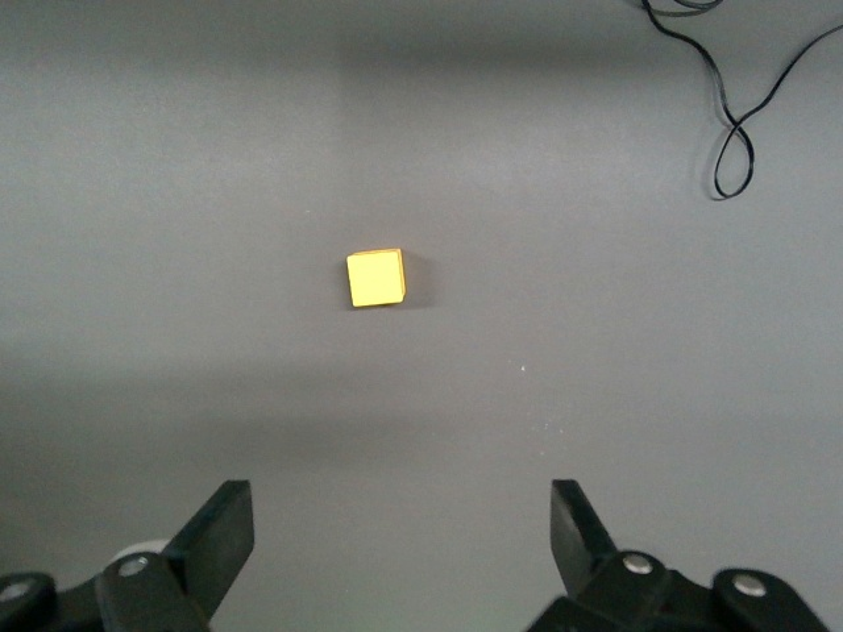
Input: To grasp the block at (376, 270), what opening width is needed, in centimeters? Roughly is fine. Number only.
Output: 5
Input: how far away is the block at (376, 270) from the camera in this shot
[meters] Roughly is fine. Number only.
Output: 0.50
